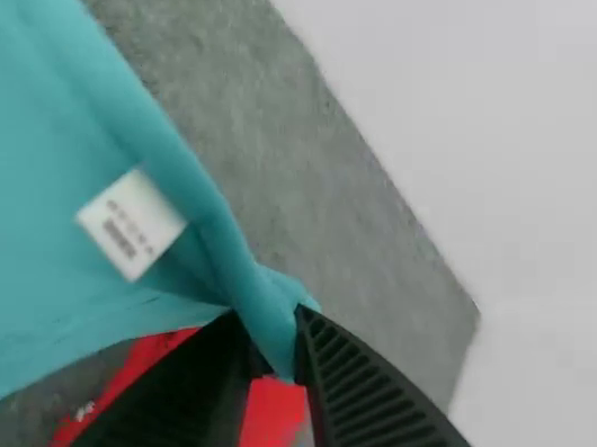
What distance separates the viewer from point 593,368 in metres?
0.473

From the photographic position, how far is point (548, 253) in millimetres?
491

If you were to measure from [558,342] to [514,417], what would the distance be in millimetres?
87

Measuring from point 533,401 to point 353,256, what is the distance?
219mm

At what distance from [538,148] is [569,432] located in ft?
0.823

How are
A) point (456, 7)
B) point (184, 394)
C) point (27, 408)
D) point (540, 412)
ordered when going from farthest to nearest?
point (540, 412) > point (456, 7) > point (27, 408) > point (184, 394)

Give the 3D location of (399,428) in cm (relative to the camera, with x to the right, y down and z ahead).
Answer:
(1.7, 3.5, 8.7)

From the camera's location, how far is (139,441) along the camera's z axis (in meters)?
0.082

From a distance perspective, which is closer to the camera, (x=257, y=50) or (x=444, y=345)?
(x=257, y=50)

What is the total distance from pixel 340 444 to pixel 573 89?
365 millimetres

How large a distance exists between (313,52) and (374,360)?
1.273 feet

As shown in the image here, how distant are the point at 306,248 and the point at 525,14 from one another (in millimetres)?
241

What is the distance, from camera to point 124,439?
82mm

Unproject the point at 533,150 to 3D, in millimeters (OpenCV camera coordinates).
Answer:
(191, -60, 417)

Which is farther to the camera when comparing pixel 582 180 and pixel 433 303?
pixel 433 303

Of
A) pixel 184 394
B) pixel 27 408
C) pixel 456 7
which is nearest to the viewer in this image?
pixel 184 394

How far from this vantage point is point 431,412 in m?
0.090

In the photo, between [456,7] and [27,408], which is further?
[456,7]

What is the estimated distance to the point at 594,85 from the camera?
357 millimetres

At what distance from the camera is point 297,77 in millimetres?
459

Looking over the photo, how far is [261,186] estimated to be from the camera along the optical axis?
16.37 inches

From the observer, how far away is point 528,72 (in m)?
0.374

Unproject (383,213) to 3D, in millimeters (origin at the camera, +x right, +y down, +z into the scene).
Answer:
(89, -11, 534)
